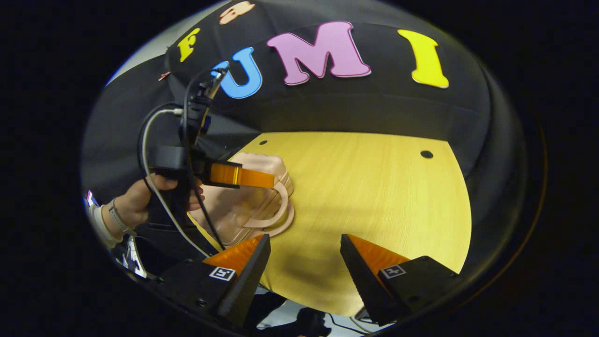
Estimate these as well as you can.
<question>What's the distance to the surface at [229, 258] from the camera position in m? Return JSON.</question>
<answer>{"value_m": 0.09}</answer>
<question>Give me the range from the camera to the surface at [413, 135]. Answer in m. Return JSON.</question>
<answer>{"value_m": 0.53}</answer>
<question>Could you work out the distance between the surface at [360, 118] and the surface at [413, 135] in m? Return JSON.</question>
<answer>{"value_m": 0.28}</answer>
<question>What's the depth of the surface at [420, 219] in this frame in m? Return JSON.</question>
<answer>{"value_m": 0.29}</answer>
